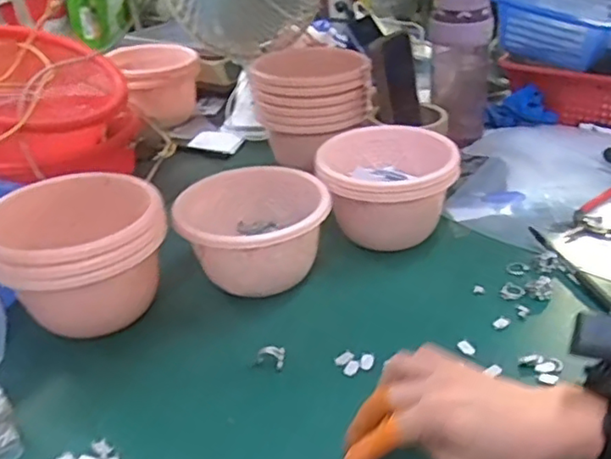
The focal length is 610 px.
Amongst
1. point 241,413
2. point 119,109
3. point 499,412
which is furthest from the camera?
point 119,109

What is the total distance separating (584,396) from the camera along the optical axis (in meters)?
0.373

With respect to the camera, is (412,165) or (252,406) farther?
(412,165)

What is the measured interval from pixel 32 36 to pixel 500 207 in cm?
63.0

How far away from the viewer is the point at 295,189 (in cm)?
66.4

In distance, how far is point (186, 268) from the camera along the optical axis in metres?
0.655

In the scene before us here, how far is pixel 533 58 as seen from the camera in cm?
91.1

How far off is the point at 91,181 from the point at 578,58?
689 millimetres

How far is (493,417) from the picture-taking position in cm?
37.2

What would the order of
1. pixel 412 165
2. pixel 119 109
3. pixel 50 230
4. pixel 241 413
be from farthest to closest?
1. pixel 119 109
2. pixel 412 165
3. pixel 50 230
4. pixel 241 413

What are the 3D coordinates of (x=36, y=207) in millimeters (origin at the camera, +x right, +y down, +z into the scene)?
(-254, -20, 608)

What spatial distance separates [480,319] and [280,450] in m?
0.220

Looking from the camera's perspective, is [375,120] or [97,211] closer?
[97,211]

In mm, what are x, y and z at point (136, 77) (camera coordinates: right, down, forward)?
(-256, -231, 970)

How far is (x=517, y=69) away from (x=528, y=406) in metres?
0.669

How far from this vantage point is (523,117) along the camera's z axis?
90.8 cm

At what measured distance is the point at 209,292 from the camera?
0.624 meters

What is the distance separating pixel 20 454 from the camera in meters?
0.465

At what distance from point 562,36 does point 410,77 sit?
25.2cm

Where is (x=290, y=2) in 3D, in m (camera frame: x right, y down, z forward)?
(-0.020, -0.333, 0.913)

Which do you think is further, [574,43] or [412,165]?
[574,43]

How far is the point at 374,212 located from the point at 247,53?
1.338 feet

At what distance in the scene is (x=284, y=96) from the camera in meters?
0.773
